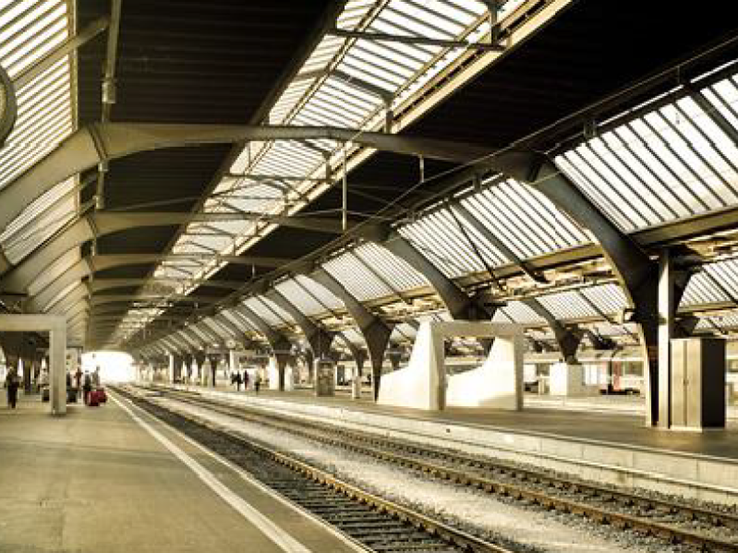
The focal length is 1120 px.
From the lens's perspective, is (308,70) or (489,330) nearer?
(308,70)

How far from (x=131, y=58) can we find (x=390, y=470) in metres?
9.50

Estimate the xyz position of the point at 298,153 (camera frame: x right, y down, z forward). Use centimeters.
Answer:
(-199, -348, 3154)

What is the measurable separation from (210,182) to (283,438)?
8.07 m

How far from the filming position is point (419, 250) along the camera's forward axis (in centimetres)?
4338

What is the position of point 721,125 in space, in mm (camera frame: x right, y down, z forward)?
(7484, -3217, 23915)

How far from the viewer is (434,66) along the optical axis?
22215mm

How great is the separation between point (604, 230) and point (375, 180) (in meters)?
6.80

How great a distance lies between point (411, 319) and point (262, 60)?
5260 centimetres

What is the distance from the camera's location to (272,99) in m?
22.6

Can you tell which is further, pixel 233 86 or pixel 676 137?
pixel 676 137

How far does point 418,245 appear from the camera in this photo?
4291 centimetres

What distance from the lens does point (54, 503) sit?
1268 cm

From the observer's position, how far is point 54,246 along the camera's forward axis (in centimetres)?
3893

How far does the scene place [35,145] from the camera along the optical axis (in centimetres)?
2578

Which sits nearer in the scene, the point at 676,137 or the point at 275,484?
the point at 275,484

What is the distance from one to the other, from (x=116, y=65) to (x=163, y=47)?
1440 millimetres

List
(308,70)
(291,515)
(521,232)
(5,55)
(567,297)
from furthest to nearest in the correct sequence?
(567,297)
(521,232)
(308,70)
(5,55)
(291,515)

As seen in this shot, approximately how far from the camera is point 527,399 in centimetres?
5439

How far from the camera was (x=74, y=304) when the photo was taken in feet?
226

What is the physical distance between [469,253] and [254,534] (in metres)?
31.1

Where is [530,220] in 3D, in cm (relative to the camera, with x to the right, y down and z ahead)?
(504, -176, 3506)

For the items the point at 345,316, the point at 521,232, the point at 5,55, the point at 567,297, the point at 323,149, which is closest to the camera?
the point at 5,55
